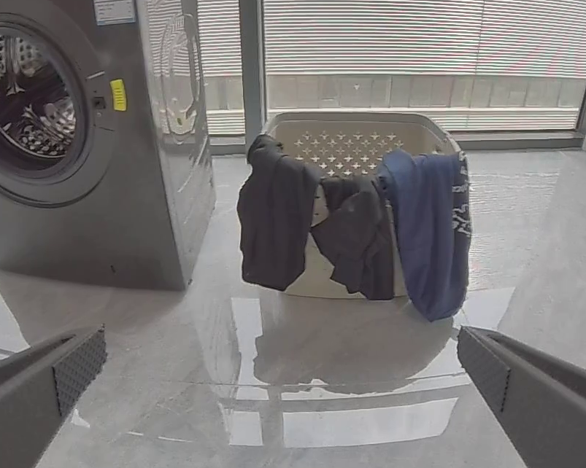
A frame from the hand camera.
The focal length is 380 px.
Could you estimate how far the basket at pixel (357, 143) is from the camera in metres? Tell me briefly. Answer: It's roughly 0.879 metres from the lens.
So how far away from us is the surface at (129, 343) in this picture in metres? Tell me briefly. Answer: The camera is 0.762 metres from the surface at (129, 343).
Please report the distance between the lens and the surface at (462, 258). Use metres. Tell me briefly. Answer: I'd estimate 0.705 metres.
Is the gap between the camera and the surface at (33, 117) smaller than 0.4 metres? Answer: no
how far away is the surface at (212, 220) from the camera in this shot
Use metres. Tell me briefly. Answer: It's 1.102 metres away.
